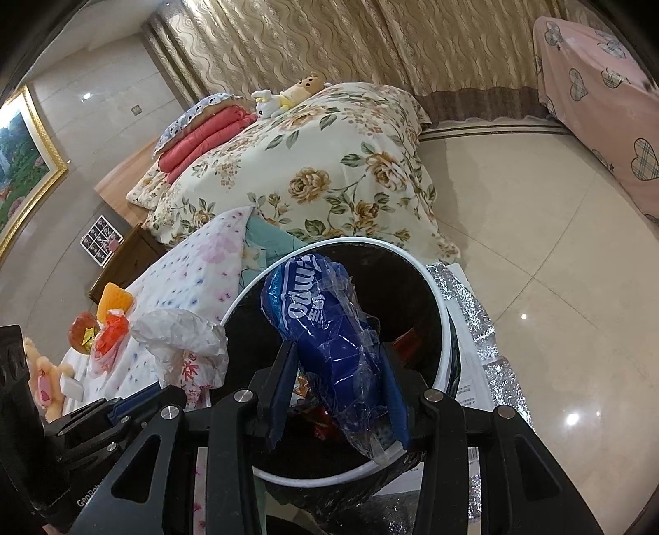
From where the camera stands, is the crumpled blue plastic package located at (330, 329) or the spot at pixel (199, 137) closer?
the crumpled blue plastic package located at (330, 329)
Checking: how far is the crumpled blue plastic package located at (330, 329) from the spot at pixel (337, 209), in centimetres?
74.9 centimetres
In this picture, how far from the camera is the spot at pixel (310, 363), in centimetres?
11.2 centimetres
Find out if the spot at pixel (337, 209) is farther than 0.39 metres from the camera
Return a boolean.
true
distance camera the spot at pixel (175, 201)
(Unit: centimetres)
104.7 centimetres
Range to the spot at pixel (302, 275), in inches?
5.2 inches
